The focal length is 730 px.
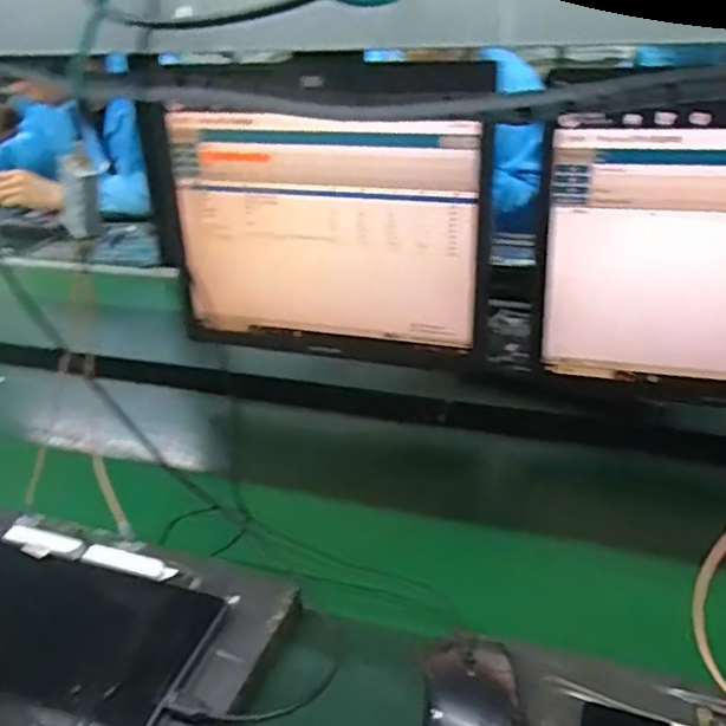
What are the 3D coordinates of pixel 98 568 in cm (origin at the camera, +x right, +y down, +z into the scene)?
(-20.7, 16.1, 57.6)

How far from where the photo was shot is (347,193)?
2.506 feet

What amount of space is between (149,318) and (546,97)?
1.08 m

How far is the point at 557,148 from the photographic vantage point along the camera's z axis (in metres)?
0.64

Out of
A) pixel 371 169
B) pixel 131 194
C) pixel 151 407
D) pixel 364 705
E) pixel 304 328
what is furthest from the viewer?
pixel 131 194

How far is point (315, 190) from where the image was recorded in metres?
0.77

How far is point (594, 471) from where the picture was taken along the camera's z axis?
0.88m

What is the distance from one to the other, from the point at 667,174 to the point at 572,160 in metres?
0.08

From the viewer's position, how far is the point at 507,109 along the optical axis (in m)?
0.39

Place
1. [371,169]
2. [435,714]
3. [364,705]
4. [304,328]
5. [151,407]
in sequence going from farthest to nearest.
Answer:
[151,407] → [304,328] → [371,169] → [364,705] → [435,714]

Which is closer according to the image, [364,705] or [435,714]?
[435,714]

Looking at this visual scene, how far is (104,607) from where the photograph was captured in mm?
545

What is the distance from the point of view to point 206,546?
1.961ft

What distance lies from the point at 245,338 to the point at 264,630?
442mm

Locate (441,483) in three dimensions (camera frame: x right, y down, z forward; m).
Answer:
(0.102, 0.156, 0.952)

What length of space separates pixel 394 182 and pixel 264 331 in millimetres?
252

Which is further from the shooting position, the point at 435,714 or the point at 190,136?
the point at 190,136

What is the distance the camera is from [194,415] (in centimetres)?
95.7

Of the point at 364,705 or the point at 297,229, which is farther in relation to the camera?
the point at 297,229

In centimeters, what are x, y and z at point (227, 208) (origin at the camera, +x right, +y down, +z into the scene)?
(-15.0, -17.1, 81.5)

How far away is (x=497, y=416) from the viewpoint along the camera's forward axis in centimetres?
91.3

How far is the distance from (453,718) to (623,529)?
497 mm

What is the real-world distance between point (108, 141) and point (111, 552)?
4.306 feet
